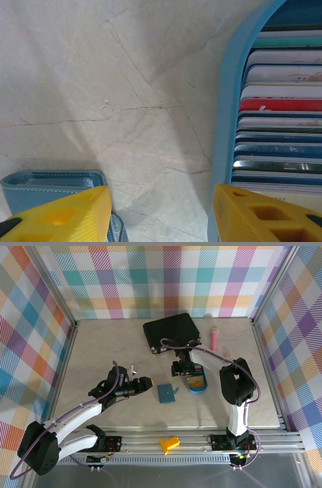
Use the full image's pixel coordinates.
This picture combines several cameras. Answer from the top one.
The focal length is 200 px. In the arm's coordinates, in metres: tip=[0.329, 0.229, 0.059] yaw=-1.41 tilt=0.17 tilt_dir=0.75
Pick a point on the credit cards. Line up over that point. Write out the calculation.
Credit cards: pixel (282, 126)
Going straight down, the gripper lands at: (167, 151)
Offset right in the picture ≈ 0.056 m
Offset up in the picture ≈ 0.030 m
Picture right, in the arm's axes = (cos(yaw), sin(yaw)) = (cos(-1.41), sin(-1.41)) = (0.160, -0.987)
Picture up, in the arm's axes = (-sin(yaw), cos(yaw)) = (0.987, 0.160)
Move = offset right * picture right + offset up * picture up = 0.056 * (0.160, -0.987) + 0.030 * (0.987, 0.160) = (0.039, -0.050) m
New position = tip + move = (0.329, 0.229) + (0.039, -0.050) = (0.368, 0.179) m
Length of the move = sqrt(0.039^2 + (-0.050)^2) = 0.063 m
Lined up already (within 0.02 m)? 0.063 >= 0.02, so no
